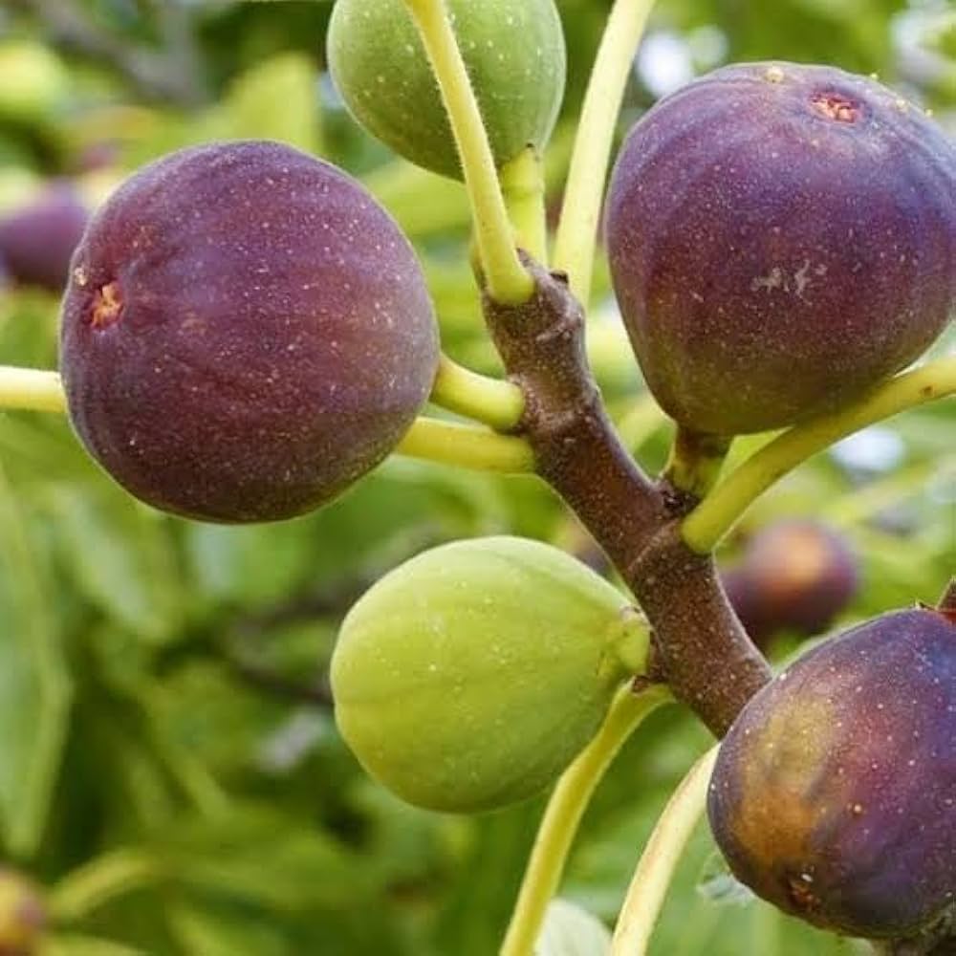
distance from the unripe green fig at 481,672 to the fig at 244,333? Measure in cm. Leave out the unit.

7.8

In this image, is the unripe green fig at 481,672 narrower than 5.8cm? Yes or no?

yes

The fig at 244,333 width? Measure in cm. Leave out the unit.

4.6

